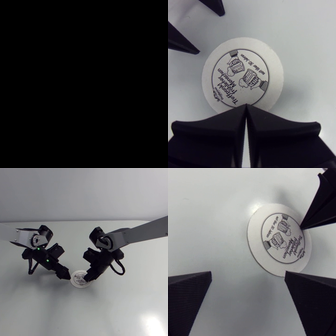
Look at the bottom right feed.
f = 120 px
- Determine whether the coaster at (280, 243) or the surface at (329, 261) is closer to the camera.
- Pretty sure it's the coaster at (280, 243).
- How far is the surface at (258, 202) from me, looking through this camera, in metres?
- About 0.152 m from the camera.
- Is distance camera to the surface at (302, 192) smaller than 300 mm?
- Yep.
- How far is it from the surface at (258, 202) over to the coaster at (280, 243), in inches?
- I get 2.5 in.
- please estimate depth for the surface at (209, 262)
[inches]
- Roughly 4.7 in from the viewpoint.
